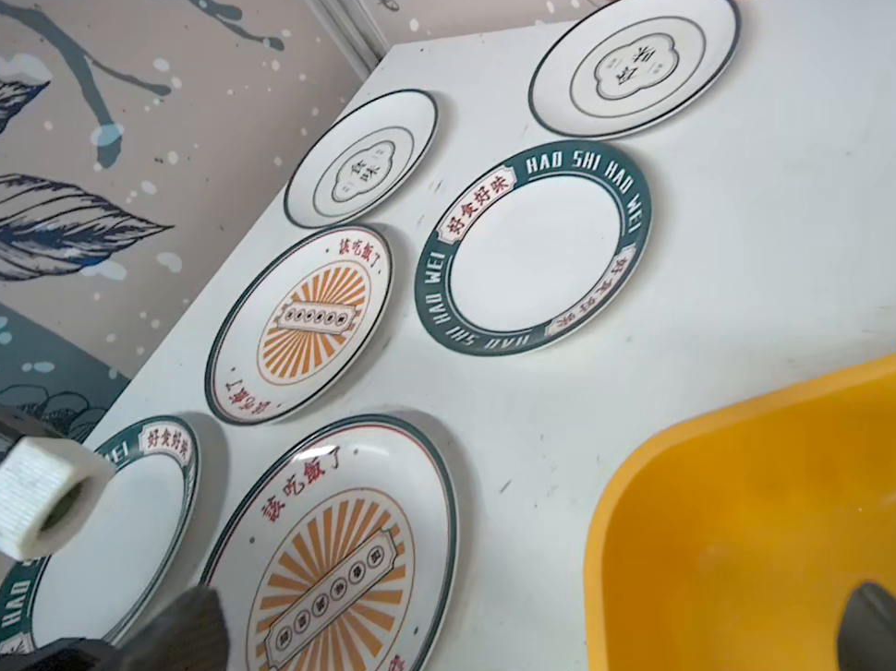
Relative to the gripper, the lettered plate at (x=330, y=566) is on the left.
The gripper's remaining advance to be level with the lettered plate at (x=330, y=566) is 7.4 inches.
